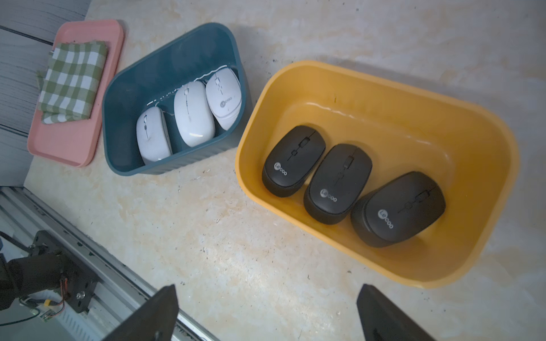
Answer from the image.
The blue bin at pixel (165, 58) lies to the gripper's left.
Distance from the claw tips to the yellow bin at pixel (413, 112) is estimated at 221 millimetres.
Depth-wise, along the approach, the blue bin at pixel (165, 58) lies in front of the fingers by 276 millimetres.
Going by the hand-eye camera, the hand must shift toward the blue bin at pixel (165, 58) up.
